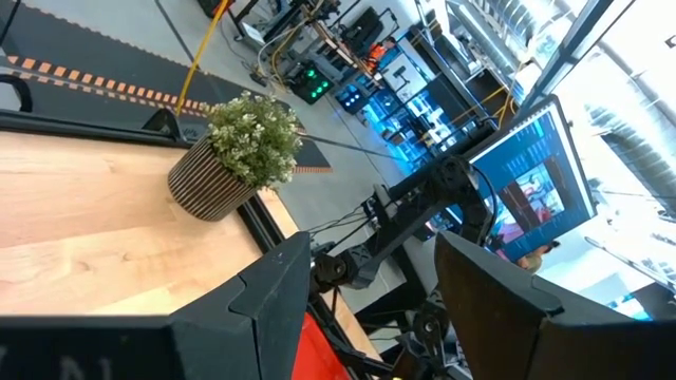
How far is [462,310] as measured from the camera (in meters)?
0.086

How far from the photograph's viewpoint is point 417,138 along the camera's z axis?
491.7 centimetres

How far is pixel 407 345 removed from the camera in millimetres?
530

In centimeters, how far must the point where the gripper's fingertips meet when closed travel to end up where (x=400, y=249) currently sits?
88.3

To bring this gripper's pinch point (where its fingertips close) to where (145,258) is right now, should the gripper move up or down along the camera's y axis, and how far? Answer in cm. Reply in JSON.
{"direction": "down", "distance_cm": 7.0}

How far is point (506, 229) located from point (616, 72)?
284.8cm

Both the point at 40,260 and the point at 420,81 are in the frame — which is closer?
the point at 40,260

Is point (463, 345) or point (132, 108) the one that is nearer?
point (463, 345)

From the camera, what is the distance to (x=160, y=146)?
2.030ft

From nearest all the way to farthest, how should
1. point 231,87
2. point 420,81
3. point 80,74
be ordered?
1. point 80,74
2. point 231,87
3. point 420,81

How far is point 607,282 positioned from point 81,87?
5.100 metres

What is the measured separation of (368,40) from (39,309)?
4967 mm

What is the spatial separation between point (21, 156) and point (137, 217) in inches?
5.81

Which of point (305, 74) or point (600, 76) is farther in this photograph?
point (305, 74)

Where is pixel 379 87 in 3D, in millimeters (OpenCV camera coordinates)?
(556, -1522, 4901)

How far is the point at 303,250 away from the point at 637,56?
3773 mm

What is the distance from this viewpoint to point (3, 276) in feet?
1.085

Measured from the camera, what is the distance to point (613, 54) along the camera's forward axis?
292.0 centimetres

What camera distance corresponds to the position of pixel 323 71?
444.0cm

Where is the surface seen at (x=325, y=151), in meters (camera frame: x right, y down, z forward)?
(-0.178, -0.493, 4.051)

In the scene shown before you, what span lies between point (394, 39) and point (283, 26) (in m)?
1.589

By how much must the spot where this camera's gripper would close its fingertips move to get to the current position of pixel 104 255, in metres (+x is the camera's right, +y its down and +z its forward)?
(-0.304, 0.059, 0.311)

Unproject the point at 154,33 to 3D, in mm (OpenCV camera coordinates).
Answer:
(-1398, -1202, 2542)

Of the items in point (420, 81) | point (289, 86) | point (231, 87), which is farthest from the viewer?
point (420, 81)

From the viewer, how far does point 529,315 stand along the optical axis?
60 mm

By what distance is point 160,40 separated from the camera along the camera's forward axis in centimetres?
254.8

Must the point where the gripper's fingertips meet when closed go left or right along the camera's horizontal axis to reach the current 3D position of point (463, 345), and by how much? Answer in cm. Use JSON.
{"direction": "right", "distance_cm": 2.1}
